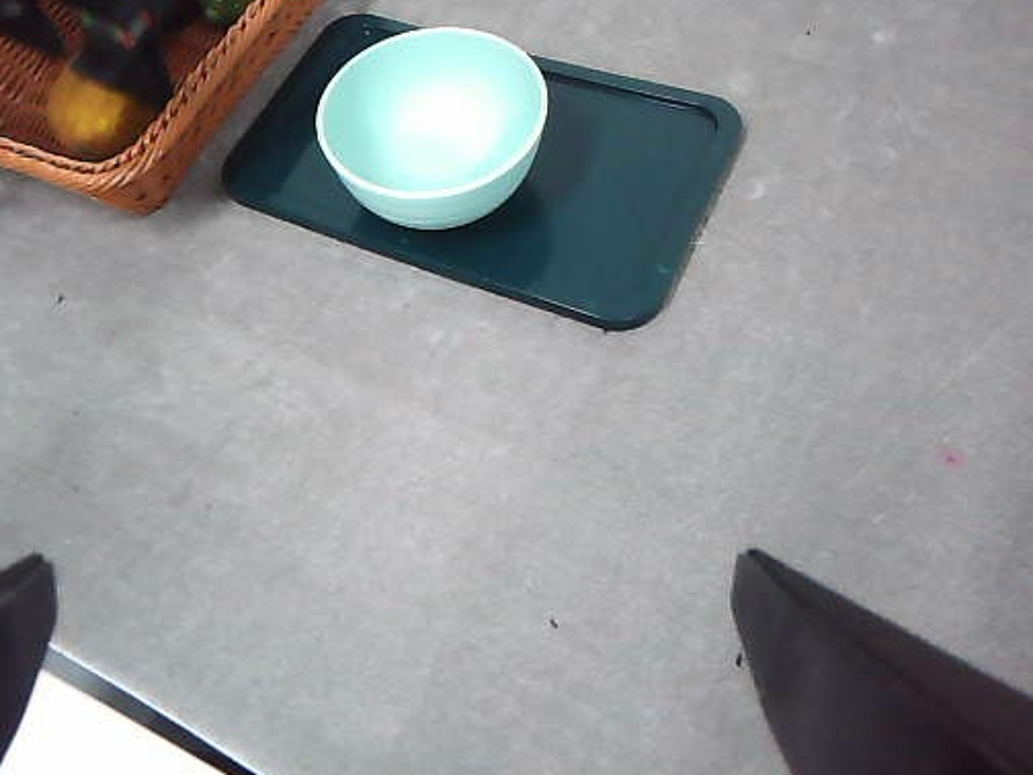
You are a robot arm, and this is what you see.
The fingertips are 0.279 m off the table.
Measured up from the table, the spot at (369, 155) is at 0.027 m.
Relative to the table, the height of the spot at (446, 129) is 0.016 m.
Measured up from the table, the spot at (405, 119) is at 0.023 m.
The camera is 0.399 m above the table.
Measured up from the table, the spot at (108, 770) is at 0.000 m.
